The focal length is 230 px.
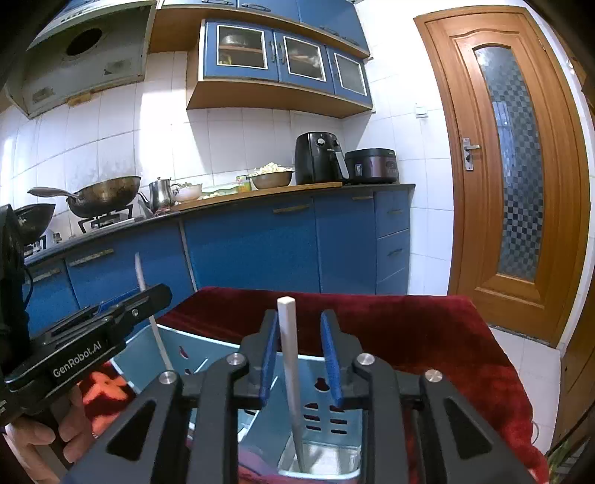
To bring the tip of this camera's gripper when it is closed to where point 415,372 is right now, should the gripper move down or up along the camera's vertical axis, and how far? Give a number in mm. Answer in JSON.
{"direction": "down", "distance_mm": 90}

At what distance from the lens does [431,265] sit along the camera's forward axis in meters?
1.254

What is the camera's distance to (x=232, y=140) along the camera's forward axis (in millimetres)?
1067

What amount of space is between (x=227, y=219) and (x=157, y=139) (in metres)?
0.685

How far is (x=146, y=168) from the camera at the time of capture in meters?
0.841

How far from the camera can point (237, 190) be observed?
103.9cm

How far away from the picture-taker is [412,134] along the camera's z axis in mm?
1094

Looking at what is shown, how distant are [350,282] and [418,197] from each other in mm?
706

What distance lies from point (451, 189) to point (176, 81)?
1.602 metres

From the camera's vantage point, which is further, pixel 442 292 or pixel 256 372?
pixel 442 292

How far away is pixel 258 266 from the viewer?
0.733 metres

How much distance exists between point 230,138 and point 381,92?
1.009 metres

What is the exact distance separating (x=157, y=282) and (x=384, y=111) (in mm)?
1521

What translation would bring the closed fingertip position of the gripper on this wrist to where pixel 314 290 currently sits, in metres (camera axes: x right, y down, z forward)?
(0.065, 0.092, 0.774)

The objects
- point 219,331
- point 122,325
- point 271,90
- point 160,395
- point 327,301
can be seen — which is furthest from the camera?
point 271,90

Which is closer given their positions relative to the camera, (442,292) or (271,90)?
(271,90)

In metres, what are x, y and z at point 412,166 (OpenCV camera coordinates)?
(0.691, -0.554, 1.170)

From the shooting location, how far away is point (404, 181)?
1.251 meters

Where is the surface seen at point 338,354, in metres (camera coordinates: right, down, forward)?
(0.016, 0.038, 0.085)

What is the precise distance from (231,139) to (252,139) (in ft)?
0.398

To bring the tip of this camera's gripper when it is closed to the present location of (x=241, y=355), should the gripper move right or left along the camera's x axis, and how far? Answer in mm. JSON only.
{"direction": "left", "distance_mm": 23}

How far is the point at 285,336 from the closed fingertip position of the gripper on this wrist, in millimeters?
26

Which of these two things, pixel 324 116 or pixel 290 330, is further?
pixel 324 116

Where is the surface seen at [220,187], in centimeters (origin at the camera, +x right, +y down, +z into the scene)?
(-38.9, -35.5, 105.9)

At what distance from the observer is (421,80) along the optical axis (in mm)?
882

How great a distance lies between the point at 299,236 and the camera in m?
0.808

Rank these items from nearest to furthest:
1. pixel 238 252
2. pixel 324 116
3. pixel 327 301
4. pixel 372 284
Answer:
pixel 327 301 → pixel 238 252 → pixel 372 284 → pixel 324 116
